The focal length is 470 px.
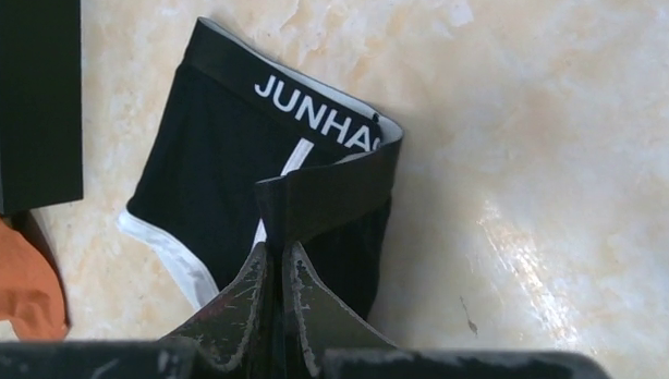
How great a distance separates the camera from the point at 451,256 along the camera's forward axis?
27.7cm

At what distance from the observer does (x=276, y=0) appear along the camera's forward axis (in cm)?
30.5

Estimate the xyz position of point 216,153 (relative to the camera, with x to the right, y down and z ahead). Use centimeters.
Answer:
(-8.8, -2.7, 34.3)

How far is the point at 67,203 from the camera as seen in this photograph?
42.1cm

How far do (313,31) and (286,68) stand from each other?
30mm

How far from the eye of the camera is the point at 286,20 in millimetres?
304

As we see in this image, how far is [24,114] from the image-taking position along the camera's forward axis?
370 mm

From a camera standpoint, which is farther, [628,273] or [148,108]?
[148,108]

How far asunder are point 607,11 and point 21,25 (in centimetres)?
40.3

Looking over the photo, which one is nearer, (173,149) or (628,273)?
(628,273)

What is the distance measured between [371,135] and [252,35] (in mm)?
113

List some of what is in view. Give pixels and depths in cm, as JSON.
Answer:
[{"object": "rigid black divided box", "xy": [27, 62], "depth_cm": 36.5}, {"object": "desk", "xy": [539, 84], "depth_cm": 24.3}]

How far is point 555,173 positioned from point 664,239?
5.4 centimetres

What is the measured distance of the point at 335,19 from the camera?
0.947ft

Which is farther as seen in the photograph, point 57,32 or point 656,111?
point 57,32

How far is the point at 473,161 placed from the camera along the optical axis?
0.264 metres

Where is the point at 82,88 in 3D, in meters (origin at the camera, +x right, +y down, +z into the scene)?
(-0.233, -0.093, 0.413)

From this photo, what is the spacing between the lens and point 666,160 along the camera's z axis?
8.83 inches
